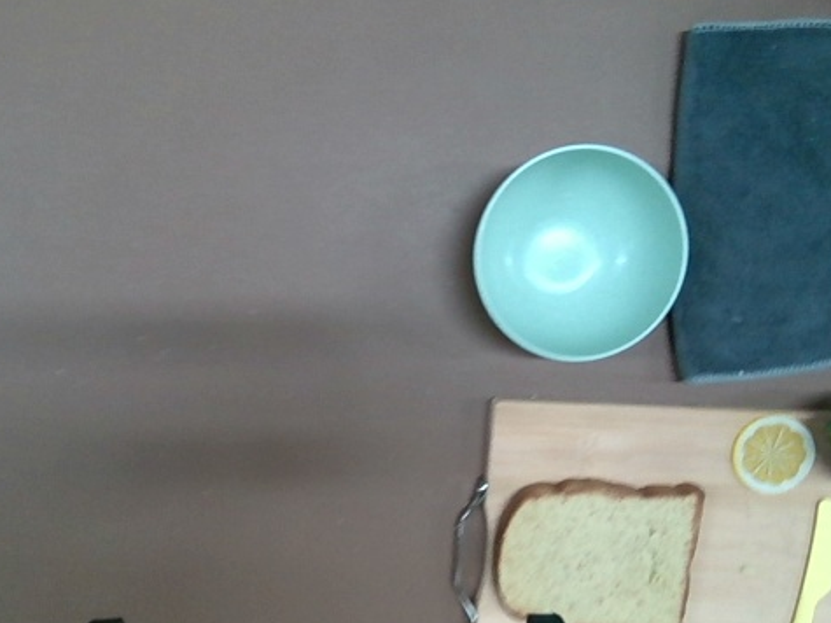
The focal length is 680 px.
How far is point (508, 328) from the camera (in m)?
0.431
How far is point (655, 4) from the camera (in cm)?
44.4
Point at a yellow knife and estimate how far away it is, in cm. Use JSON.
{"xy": [821, 564], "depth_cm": 50.1}
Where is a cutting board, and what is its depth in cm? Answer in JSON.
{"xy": [747, 567], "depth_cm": 50.4}
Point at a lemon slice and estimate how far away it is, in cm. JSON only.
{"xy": [775, 450], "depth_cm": 48.4}
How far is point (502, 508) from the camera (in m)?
0.496
